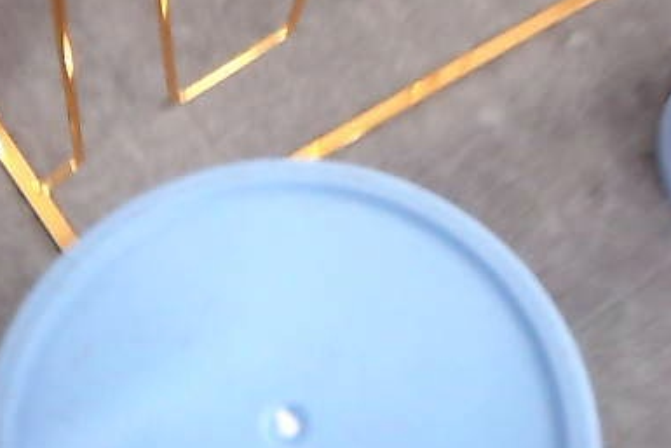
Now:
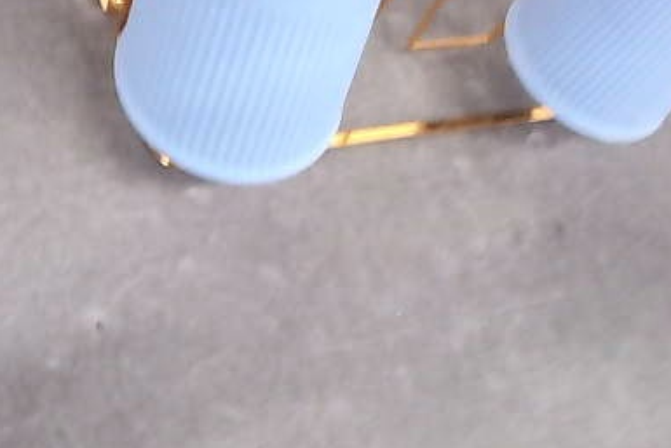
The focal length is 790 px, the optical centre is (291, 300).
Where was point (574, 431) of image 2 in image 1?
out of view
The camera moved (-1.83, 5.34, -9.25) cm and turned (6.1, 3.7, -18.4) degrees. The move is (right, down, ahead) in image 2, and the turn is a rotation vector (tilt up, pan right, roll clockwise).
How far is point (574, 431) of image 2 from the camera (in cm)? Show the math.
Match in image 1: out of view, so can't triangulate
Depth ≈ 33.5 cm
